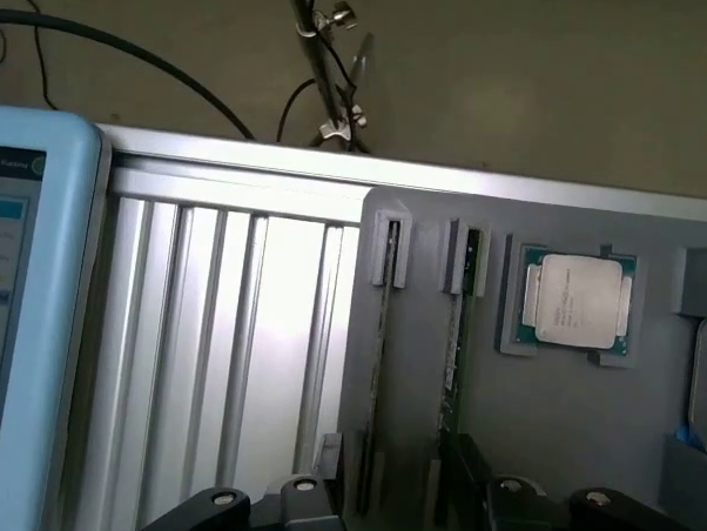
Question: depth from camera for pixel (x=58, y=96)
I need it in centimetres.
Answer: Estimated at 112.4 cm.

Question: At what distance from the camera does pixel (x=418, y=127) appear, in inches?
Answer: About 42.4 in from the camera.

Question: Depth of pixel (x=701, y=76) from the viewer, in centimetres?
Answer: About 105.9 cm from the camera.

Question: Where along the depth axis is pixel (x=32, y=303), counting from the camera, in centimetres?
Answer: I'd estimate 20.8 cm.

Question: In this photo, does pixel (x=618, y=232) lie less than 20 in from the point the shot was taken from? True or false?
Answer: true

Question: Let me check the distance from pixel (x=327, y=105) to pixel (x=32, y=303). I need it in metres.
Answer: They're about 0.473 m apart.

